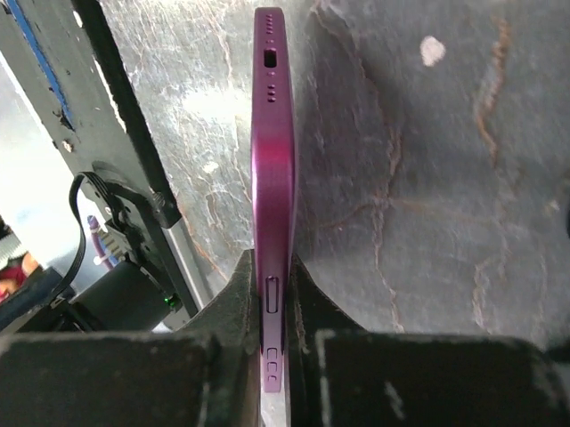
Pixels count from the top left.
- Tell me the distance between the camera and the surface at 141,35. A rough figure will do. Spell it out.
- one hundred sixty-eight millimetres
- Which one is more distant from the lens: the surface at 37,46 or the surface at 453,233?
- the surface at 37,46
- Which is nearer in depth, the surface at 16,153 or the surface at 242,310?
- the surface at 242,310
- For this photo, is the surface at 549,205 or the surface at 183,281 closer to the camera?
- the surface at 549,205
- The surface at 37,46 to the surface at 141,35, how far? A rough figure will do. Spell it out.
- one hundred five millimetres
